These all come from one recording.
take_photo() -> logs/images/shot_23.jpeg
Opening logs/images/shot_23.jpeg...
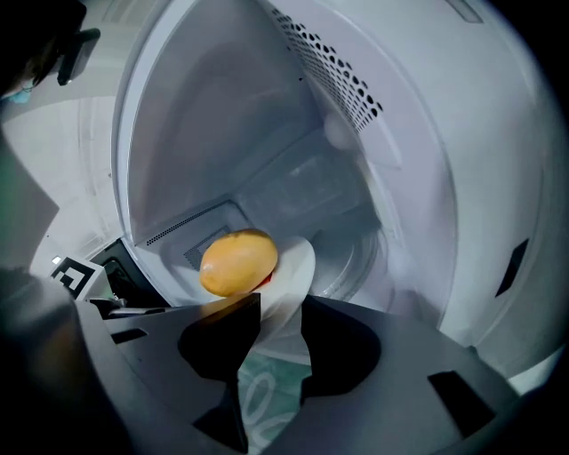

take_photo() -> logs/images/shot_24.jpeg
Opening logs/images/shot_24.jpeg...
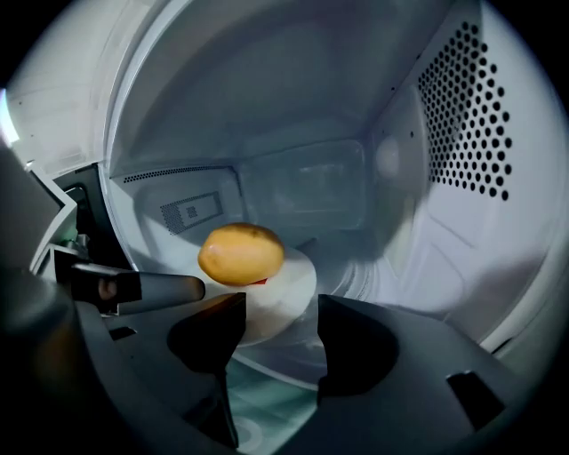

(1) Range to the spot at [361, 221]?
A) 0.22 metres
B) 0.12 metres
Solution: A) 0.22 metres
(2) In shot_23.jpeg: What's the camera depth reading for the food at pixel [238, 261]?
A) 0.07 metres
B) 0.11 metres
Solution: B) 0.11 metres
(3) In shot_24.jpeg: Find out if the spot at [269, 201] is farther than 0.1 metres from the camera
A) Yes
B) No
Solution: A) Yes
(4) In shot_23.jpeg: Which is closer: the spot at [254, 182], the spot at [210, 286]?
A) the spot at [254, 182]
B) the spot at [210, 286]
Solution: B) the spot at [210, 286]
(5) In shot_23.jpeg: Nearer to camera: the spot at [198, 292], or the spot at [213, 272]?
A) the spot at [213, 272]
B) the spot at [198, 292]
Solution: A) the spot at [213, 272]
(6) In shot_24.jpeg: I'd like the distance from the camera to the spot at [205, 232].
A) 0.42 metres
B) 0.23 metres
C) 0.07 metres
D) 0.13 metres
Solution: B) 0.23 metres
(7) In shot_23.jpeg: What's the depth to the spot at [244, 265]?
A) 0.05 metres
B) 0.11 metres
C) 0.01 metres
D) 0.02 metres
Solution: B) 0.11 metres
